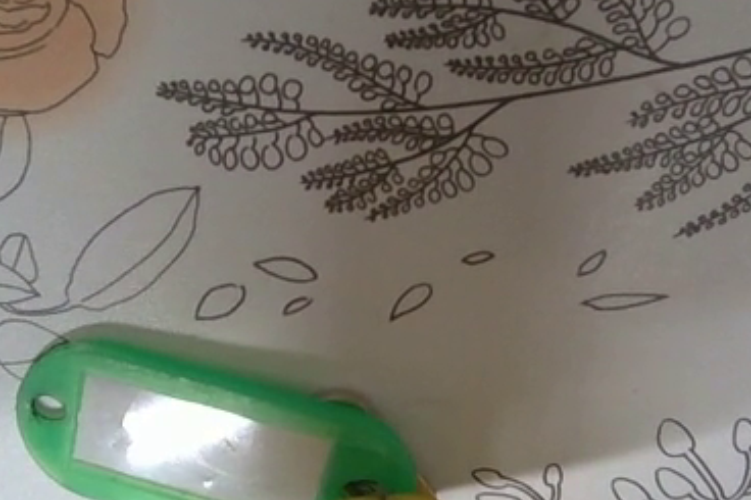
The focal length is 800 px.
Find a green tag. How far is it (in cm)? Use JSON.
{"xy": [160, 435], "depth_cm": 9.5}
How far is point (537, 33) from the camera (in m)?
0.078
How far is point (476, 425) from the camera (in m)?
0.097
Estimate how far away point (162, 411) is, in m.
0.094
